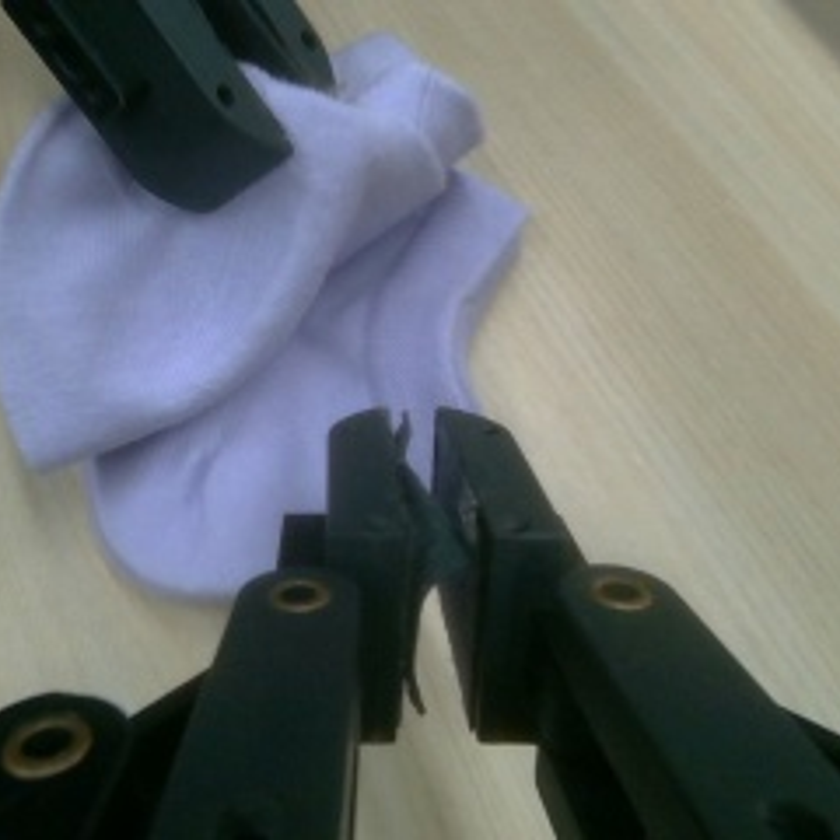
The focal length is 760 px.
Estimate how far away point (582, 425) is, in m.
0.14
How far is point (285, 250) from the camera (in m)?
0.12
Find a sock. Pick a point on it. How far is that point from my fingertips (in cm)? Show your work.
Where the fingertips would meet: at (401, 464), depth ≈ 11.2 cm
Sock: at (197, 488), depth ≈ 13.2 cm
Ahead = object depth - fingertip depth = 13.2 - 11.2 = 2.0 cm
Right of the fingertips ≈ -3.4 cm
Down from the fingertips ≈ 0.5 cm
Total distance = √(ahead² + right² + down²) = √(2.0² + (-3.4)² + 0.5²) = 4.0 cm
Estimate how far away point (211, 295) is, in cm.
12.1
